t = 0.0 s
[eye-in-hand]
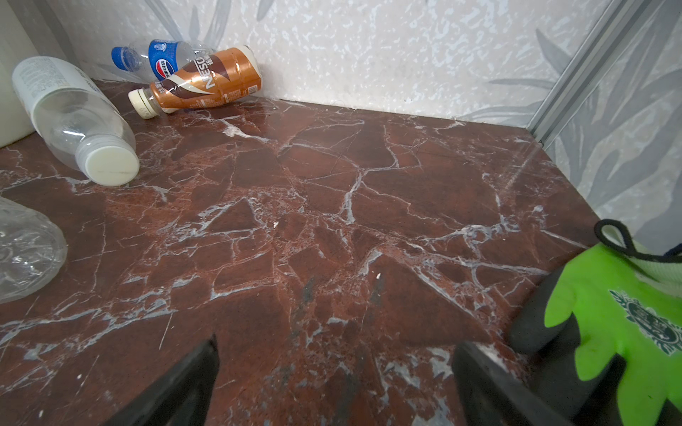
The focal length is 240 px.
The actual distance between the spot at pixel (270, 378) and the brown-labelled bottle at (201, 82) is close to 13.0 in.
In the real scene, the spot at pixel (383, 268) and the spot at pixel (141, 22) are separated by 19.5 in, point to point.
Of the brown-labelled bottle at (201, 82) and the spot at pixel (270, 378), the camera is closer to the spot at pixel (270, 378).
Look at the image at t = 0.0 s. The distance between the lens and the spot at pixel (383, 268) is 8.0 in.
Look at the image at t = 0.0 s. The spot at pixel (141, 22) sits 14.6 in from the camera.
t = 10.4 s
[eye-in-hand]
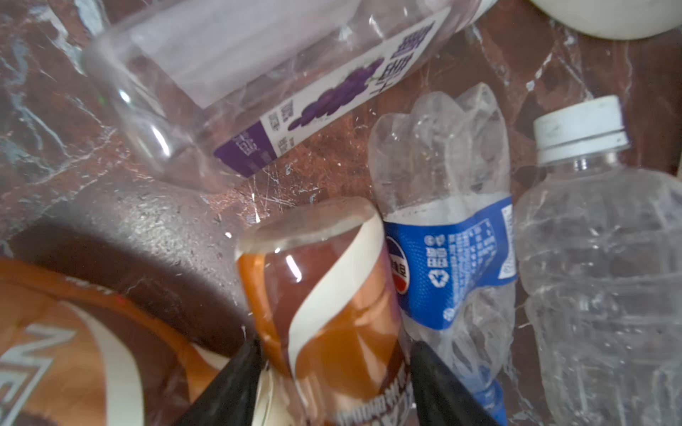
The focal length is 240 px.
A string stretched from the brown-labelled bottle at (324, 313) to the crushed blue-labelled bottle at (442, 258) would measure 2.0 in.
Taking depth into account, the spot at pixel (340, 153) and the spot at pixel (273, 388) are 4.5 in apart.
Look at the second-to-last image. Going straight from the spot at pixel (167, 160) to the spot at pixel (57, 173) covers 4.0 in.
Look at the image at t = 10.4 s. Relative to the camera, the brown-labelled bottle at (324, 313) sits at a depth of 2.9 in.
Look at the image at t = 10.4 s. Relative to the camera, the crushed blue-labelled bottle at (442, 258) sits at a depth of 3.7 in.
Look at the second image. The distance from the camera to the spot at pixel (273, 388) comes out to 4.2 in.
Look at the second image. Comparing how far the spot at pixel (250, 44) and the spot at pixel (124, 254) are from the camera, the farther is the spot at pixel (124, 254).
